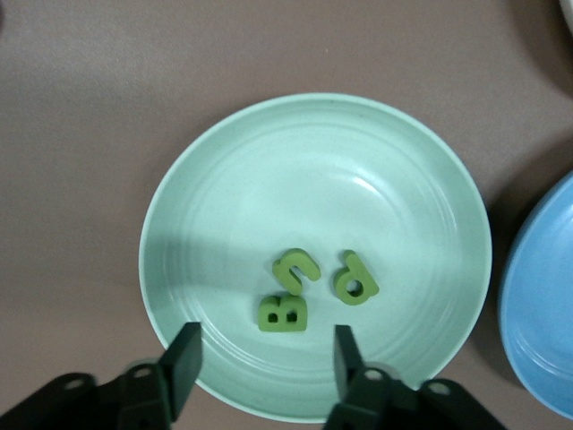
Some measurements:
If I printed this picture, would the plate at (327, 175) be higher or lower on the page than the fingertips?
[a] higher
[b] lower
a
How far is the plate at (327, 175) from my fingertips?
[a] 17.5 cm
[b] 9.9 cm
b
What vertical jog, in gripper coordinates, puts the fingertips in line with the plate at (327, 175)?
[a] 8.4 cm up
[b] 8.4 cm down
a
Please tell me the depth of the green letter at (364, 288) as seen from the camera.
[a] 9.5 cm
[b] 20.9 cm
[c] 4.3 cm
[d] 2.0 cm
b
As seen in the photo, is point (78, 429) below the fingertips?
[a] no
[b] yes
b
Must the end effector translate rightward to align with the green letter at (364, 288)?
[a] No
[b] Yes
b
